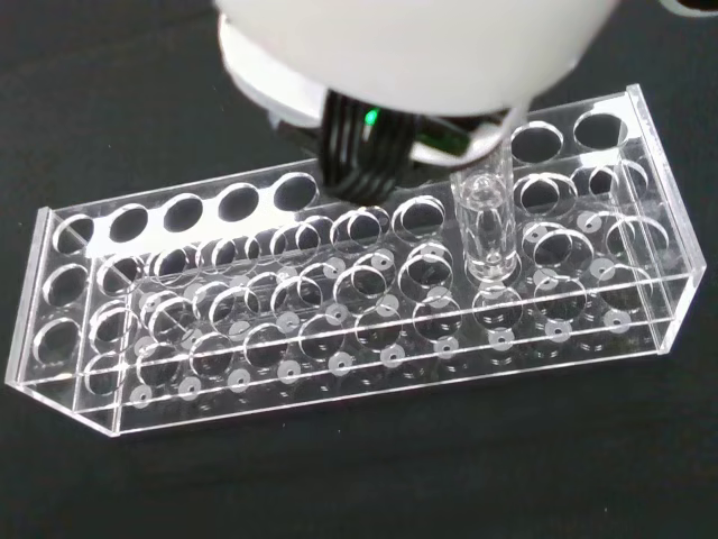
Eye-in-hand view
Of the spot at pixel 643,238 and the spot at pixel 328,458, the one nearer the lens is the spot at pixel 643,238.
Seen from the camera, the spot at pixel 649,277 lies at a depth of 253 mm.
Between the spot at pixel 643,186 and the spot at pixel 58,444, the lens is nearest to the spot at pixel 643,186.
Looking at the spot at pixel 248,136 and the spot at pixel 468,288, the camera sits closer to the spot at pixel 468,288.
